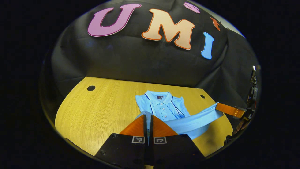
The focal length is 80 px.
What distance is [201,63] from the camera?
18.03 inches

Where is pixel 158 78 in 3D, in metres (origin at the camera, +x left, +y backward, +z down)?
(-0.057, -0.504, -0.054)

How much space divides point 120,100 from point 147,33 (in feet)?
1.345

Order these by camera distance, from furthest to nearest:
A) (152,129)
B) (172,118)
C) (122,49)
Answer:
(122,49) → (172,118) → (152,129)

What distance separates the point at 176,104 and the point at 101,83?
1.501 ft

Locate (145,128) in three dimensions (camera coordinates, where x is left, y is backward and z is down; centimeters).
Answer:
(0.6, -9.1, 7.0)

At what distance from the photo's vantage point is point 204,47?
388 mm

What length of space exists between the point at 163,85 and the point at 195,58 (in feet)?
1.075

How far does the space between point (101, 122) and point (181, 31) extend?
2.136 ft

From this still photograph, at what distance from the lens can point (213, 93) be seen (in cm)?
53.9

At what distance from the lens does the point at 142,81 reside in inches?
19.83

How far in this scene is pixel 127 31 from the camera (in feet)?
0.933

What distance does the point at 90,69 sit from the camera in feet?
1.196

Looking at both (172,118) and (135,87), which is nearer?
(172,118)

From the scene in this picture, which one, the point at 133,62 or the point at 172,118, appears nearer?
the point at 172,118

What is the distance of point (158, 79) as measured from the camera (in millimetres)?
511

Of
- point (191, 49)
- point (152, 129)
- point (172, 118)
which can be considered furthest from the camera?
point (191, 49)

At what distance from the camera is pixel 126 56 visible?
14.68 inches

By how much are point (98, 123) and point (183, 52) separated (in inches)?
23.78

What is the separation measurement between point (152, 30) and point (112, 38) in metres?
0.218

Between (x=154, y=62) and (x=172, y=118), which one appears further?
(x=154, y=62)

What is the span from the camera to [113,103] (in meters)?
0.295

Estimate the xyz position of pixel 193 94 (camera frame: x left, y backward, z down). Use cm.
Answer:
(-32.1, -48.6, 7.9)
